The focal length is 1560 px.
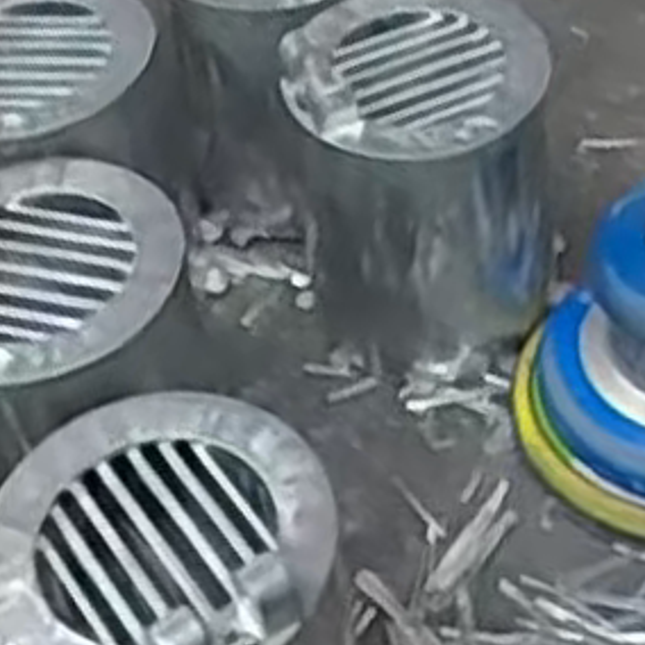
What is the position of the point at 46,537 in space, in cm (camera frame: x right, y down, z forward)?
(-6.9, 5.3, 40.3)

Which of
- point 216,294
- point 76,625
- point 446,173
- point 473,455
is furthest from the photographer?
point 216,294

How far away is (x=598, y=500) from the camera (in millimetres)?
509

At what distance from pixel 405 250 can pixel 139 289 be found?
0.323 ft

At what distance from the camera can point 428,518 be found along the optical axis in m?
0.52

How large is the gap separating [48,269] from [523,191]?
0.16m

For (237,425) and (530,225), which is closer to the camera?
(237,425)

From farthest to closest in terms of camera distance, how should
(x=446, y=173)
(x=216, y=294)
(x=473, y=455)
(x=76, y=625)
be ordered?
(x=216, y=294), (x=473, y=455), (x=446, y=173), (x=76, y=625)

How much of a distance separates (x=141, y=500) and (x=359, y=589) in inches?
4.72

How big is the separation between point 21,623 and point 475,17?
0.831 feet

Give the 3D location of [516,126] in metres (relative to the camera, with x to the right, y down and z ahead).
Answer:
(0.061, -0.061, 0.482)

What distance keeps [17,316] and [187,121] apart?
0.15 metres

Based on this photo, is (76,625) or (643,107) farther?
(643,107)

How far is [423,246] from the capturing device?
510mm

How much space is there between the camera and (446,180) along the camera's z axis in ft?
1.61

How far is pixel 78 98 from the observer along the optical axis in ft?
1.67

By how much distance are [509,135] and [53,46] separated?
6.45 inches

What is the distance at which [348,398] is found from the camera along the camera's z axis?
0.56 metres

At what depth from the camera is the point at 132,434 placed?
0.42m

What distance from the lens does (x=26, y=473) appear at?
0.41 m

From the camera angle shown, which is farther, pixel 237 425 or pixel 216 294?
pixel 216 294

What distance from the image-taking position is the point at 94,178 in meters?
0.48

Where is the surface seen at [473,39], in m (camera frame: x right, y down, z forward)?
(0.051, -0.095, 0.516)
